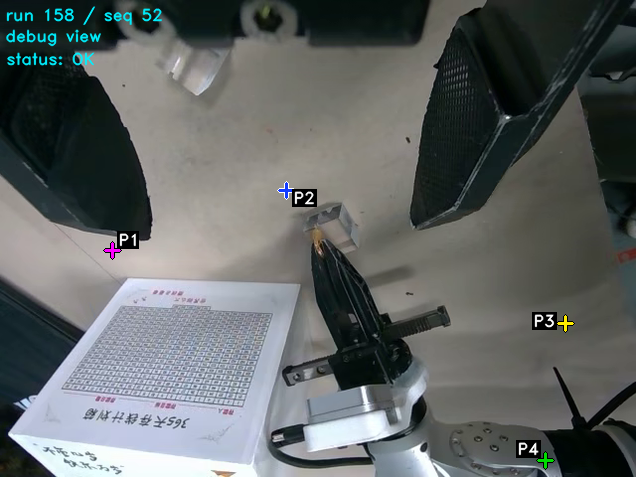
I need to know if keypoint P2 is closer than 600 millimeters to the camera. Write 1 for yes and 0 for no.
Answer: 1
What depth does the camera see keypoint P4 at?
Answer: 263 millimeters
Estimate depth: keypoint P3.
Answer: 311 millimeters
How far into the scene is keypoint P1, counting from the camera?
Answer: 351 millimeters
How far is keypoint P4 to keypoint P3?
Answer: 105 millimeters
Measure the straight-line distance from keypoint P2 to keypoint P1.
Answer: 184 millimeters
